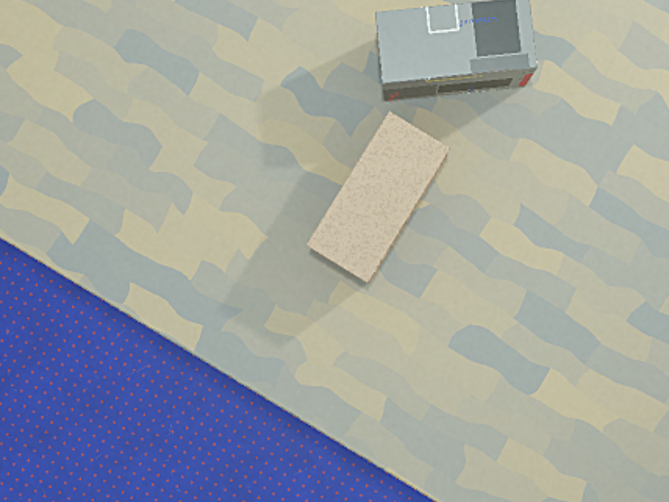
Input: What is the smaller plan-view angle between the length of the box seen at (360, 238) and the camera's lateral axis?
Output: around 58°
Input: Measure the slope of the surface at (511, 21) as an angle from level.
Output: around 0°
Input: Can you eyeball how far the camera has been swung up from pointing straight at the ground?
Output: around 4°
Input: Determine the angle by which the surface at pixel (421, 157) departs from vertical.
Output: around 90°
